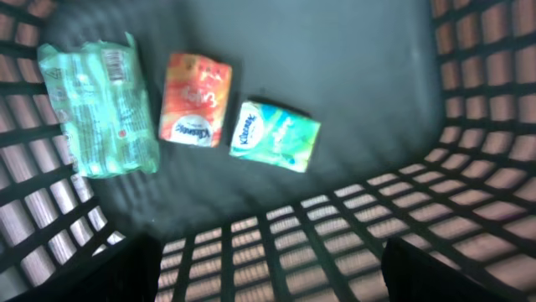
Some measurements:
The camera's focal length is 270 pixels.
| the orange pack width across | 5.4 centimetres |
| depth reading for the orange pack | 23.6 centimetres |
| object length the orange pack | 7.7 centimetres |
